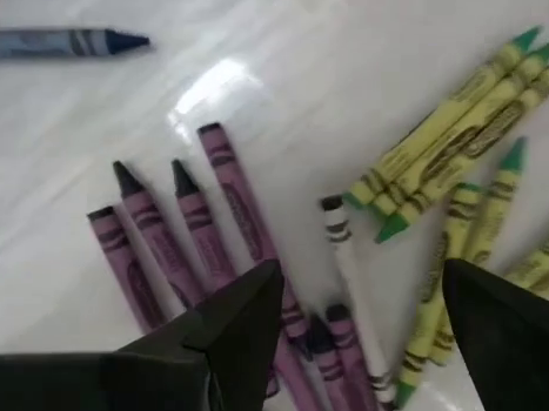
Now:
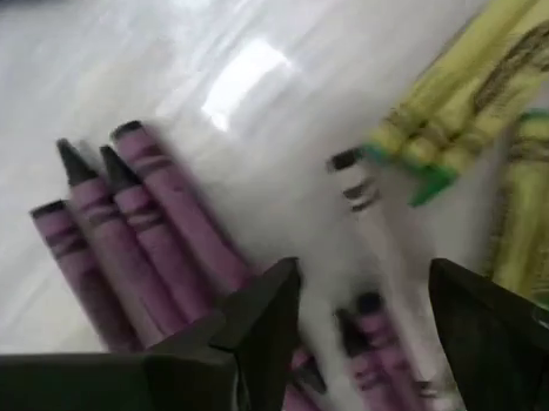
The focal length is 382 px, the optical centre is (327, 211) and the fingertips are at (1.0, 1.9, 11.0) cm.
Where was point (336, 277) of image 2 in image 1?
[313, 291]
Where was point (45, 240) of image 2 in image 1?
[97, 237]
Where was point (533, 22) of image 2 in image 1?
[467, 124]
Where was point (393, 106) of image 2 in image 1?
[367, 170]
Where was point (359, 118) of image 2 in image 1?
[342, 175]
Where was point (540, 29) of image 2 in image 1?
[471, 130]
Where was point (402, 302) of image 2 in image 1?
[363, 313]
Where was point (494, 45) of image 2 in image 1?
[441, 136]
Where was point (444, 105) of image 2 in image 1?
[402, 174]
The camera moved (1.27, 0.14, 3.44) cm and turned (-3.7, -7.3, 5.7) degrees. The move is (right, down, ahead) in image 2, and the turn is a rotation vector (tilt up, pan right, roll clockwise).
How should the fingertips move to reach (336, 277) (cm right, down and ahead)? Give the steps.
Same point in image 1: (313, 291)
Lens distortion: small
With the camera's turn undone = (313, 291) rotated by (3.7, 7.3, -5.7) degrees = (368, 264)
Shift in x = 368 − 336 = 32 px
Pixels from centre = 368 − 327 = 41 px
Depth = (focal length × move right − pixels from centre × move ahead) / shift = (382 × 1.27 − 41 × 3.44) / 32 = (485.14 − 141.04) / 32 = 344.1 / 32 = 10.8 cm
Right of the camera = (x − centre x) × depth / focal length = (336 − 327) × 10.8 / 382 = 0.3 cm
Down from the camera = (y − centre y) × depth / focal length = (277 − 211) × 10.8 / 382 = 1.9 cm
From the fingertips = (right, down, depth) − fingertips = (0.3, 1.9, 10.8) − (1.0, 1.9, 11.0) = (-0.7, 0.0, -0.2) cm
Is that point where the fingertips would close? yes
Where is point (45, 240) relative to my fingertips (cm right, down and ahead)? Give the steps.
Same point in image 1: (97, 237)
Lens distortion: small
With the camera's turn undone = (97, 237) rotated by (3.7, 7.3, -5.7) degrees = (162, 230)
Shift in x = 162 − 45 = 117 px
Pixels from centre = 162 − 327 = -165 px
Depth = (focal length × move right − pixels from centre × move ahead) / shift = (382 × 1.27 − (-165) × 3.44) / 117 = (485.14 − (-567.6)) / 117 = 1052.74 / 117 = 9.0 cm
Right of the camera = (x − centre x) × depth / focal length = (45 − 327) × 9.0 / 382 = -6.6 cm
Down from the camera = (y − centre y) × depth / focal length = (240 − 211) × 9.0 / 382 = 0.7 cm
From the fingertips = (right, down, depth) − fingertips = (-6.6, 0.7, 9.0) − (1.0, 1.9, 11.0) = (-7.6, -1.2, -2.0) cm
Is that point where the fingertips would close? no
